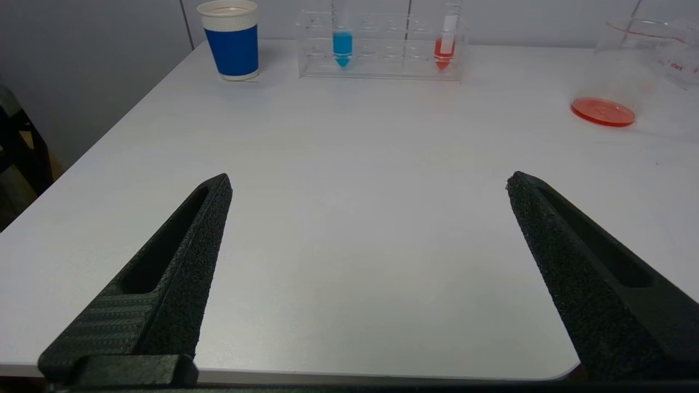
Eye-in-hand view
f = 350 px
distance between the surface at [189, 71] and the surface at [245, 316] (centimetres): 45
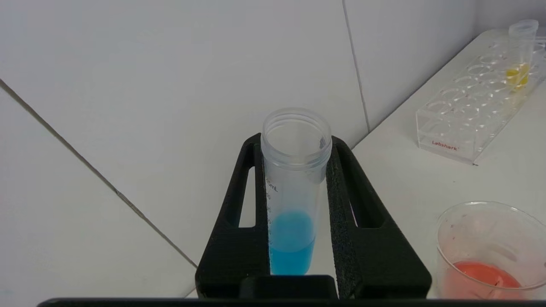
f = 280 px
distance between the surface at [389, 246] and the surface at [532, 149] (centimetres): 47
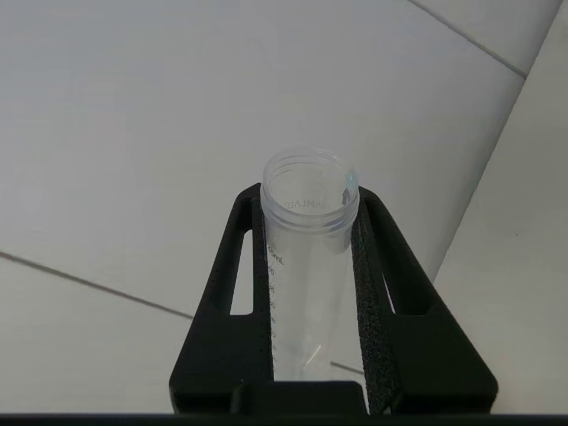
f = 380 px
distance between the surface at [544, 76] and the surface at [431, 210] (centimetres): 19
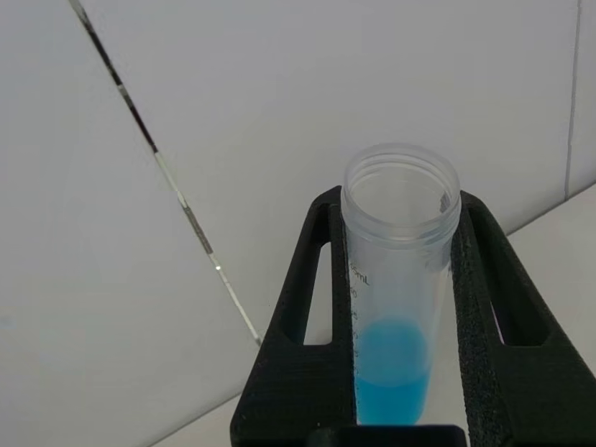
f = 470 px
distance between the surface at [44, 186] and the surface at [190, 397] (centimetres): 23
